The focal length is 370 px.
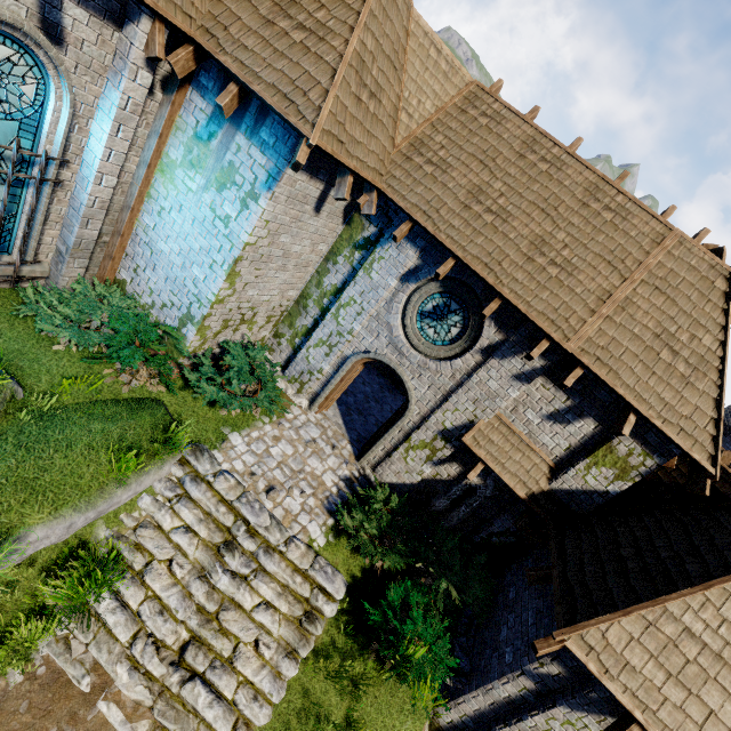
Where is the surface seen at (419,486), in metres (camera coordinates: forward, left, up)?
(9.91, -1.47, -3.27)

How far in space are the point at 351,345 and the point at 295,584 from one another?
5632 millimetres

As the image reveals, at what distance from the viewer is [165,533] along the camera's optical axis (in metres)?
7.08

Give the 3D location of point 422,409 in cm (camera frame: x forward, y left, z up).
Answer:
(938, -145, -113)

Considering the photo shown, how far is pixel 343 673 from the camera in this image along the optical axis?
6906mm

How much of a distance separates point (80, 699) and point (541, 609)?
7975 millimetres

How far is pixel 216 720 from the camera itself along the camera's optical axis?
19.8ft

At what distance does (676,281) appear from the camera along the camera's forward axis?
7.70 m

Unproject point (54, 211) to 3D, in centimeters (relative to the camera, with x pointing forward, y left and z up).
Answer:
(712, 606, 299)

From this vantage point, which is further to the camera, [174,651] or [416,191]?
[416,191]

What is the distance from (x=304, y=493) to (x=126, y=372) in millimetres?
4717

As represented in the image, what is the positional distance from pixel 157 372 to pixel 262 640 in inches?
232

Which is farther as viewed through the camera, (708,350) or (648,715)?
(708,350)

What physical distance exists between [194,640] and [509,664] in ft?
18.7

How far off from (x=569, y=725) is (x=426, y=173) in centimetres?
1084

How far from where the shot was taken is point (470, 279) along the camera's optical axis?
830 centimetres

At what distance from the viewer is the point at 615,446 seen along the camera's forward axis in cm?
768

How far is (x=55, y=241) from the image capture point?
7.53 metres

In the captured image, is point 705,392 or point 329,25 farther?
point 705,392

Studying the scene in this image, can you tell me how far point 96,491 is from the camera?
6027 millimetres

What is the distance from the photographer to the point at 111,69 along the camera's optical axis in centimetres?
612

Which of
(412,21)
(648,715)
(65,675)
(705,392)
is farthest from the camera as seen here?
(412,21)

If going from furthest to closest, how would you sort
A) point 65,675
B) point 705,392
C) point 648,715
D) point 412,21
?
point 412,21 > point 705,392 > point 65,675 > point 648,715
